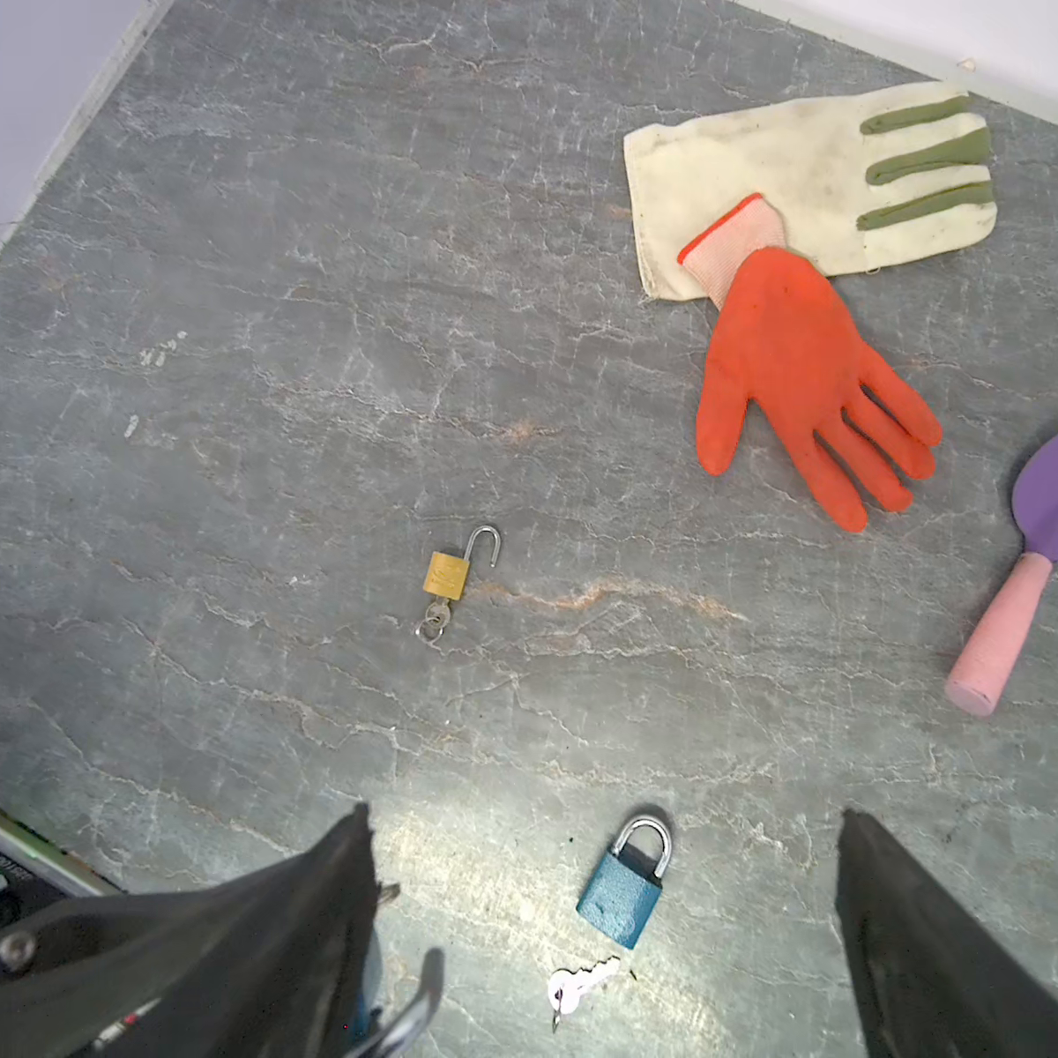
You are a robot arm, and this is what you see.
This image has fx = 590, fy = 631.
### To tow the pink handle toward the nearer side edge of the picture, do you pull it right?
yes

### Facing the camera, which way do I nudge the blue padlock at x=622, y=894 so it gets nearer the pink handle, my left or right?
left

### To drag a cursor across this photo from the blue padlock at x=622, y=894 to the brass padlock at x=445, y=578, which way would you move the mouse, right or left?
left

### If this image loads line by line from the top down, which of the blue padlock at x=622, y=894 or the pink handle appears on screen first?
the pink handle

